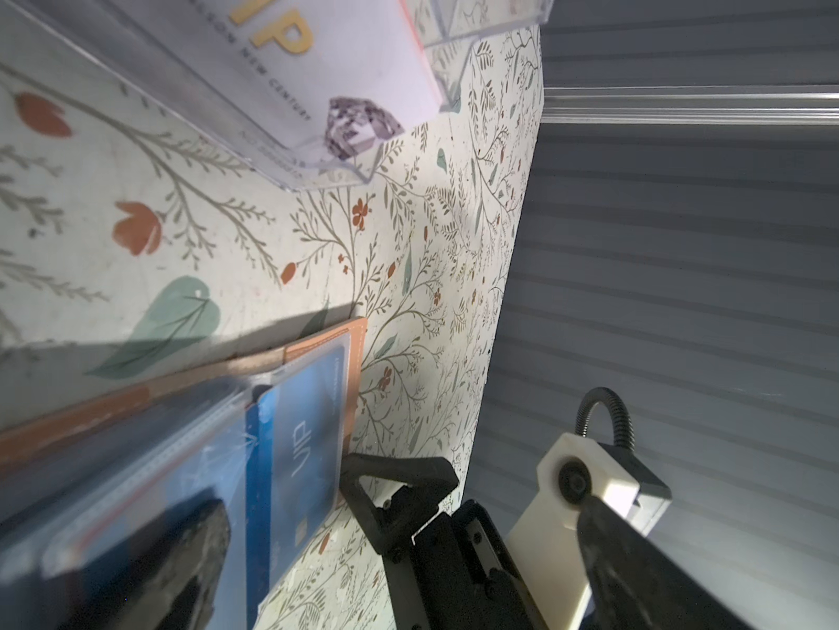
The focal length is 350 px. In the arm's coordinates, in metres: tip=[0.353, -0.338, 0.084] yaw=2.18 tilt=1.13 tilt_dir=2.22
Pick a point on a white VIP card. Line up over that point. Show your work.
White VIP card: at (322, 69)
Going straight down, the gripper lands at: (256, 455)
Error right in the picture ≈ 0.021 m
Error up in the picture ≈ 0.100 m
Picture right, in the arm's axes = (cos(yaw), sin(yaw)) = (cos(2.18), sin(2.18)) = (-0.572, 0.820)
Picture up, in the arm's axes = (-sin(yaw), cos(yaw)) = (-0.820, -0.572)
Move = error right × picture right + error up × picture up = 0.021 × (-0.572, 0.820) + 0.100 × (-0.820, -0.572) = (-0.094, -0.040) m
Goal = tip + move = (0.353, -0.338) + (-0.094, -0.040) = (0.259, -0.378) m
Distance to move = √((-0.094)² + (-0.040)²) = 0.102 m
Already lined up (within 0.02 m)? 0.102 ≥ 0.02, so no
